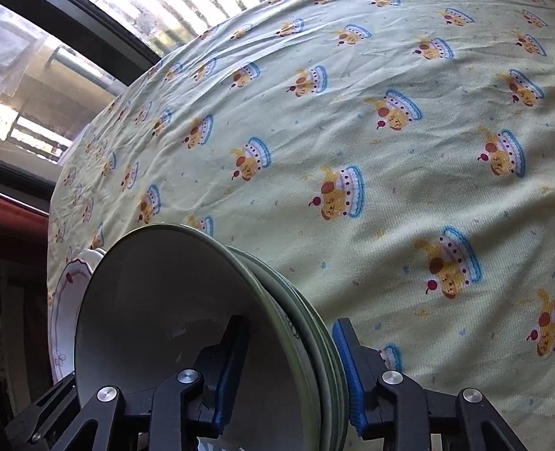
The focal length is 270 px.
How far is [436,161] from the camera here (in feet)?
0.483

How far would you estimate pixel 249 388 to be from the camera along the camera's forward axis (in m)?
0.114

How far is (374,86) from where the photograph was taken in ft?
0.602

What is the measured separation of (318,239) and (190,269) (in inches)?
3.35

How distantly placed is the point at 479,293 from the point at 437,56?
189 mm

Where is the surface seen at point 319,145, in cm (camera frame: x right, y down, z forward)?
(2.9, -5.8, 18.9)

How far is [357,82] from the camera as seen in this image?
0.192 metres

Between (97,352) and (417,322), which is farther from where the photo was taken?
(417,322)

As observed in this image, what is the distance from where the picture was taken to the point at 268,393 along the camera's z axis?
4.30 inches

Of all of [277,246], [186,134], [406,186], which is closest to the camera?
[406,186]

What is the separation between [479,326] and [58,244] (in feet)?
1.854

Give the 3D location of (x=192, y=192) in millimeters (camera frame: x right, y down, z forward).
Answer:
(-75, -30, 233)

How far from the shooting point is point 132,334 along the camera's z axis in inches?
4.71

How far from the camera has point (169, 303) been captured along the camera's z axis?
12.3 cm

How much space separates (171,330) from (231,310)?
0.129 ft

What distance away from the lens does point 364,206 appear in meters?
0.160

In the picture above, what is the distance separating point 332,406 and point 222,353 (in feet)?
0.140

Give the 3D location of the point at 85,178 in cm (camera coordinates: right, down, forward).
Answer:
(-33.1, -9.1, 38.5)

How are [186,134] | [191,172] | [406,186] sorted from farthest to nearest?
[186,134]
[191,172]
[406,186]

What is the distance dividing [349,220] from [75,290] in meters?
0.276

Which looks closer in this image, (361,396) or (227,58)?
(361,396)

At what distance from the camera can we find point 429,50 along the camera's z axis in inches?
6.83
